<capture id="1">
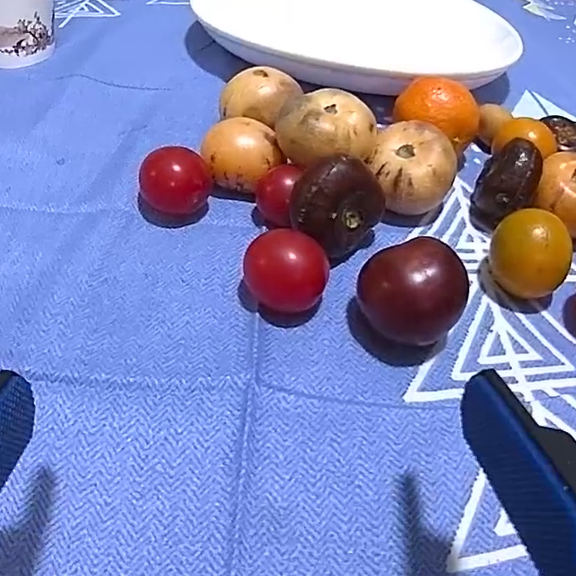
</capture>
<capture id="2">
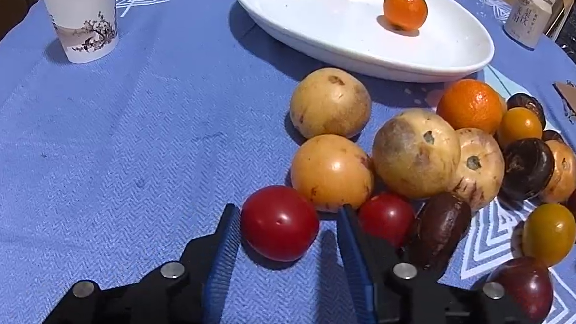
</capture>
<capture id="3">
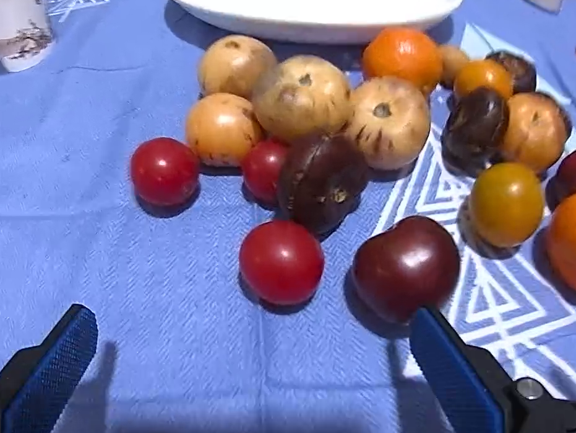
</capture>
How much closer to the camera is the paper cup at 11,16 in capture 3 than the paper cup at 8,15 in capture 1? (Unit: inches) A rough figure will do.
4 inches

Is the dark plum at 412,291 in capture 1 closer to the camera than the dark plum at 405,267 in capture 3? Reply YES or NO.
NO

